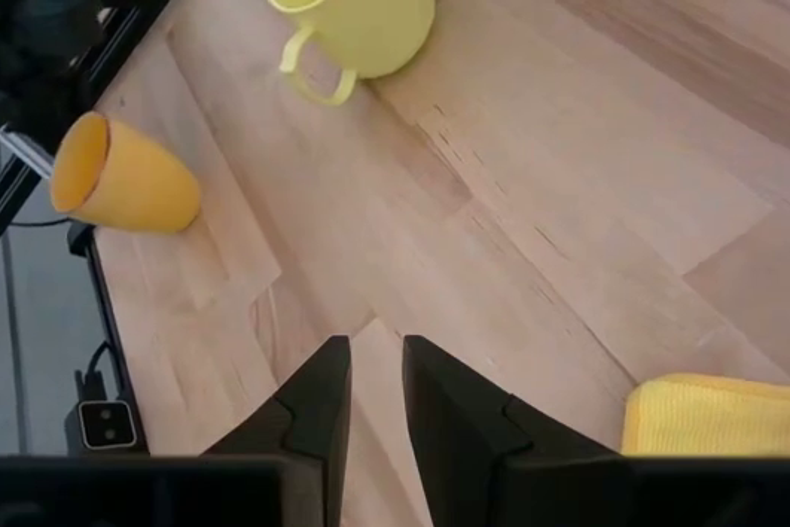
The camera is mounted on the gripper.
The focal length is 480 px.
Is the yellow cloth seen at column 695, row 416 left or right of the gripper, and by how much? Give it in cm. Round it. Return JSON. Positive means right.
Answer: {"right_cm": 14}
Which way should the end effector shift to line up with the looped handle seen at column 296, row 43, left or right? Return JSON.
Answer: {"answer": "left"}
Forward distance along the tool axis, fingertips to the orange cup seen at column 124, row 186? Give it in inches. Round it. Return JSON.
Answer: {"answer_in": 11}
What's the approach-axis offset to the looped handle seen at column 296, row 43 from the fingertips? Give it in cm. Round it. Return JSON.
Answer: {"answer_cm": 23}
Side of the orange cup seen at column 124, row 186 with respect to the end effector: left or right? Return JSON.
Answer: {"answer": "left"}
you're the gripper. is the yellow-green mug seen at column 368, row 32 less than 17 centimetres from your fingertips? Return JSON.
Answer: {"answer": false}
